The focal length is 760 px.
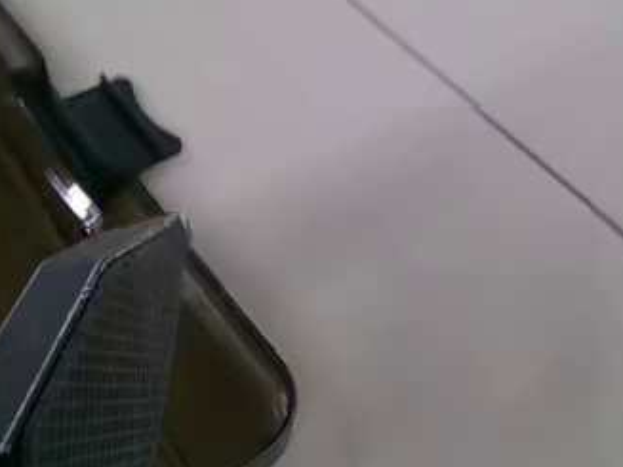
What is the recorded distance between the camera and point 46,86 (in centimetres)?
22.3

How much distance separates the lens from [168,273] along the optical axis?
3.74 inches

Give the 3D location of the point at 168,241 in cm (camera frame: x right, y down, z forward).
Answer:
(-1.8, 0.1, 9.5)

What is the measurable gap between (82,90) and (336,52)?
83 millimetres

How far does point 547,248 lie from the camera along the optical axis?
211 mm

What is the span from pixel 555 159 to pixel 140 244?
17.7cm

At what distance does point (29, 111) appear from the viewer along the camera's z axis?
0.217 metres

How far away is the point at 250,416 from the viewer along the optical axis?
170 mm

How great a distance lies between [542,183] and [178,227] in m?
0.155

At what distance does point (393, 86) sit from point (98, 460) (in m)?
0.191

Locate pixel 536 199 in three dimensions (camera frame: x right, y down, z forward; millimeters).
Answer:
(67, -10, 222)

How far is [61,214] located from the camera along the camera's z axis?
19.9 cm

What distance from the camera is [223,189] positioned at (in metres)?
0.213

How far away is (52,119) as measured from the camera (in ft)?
0.710

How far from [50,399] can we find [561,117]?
0.701 feet

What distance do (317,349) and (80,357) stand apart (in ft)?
0.392

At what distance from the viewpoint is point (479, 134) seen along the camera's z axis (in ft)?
0.771

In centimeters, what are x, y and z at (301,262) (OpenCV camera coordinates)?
(-0.2, 0.7, 20.0)
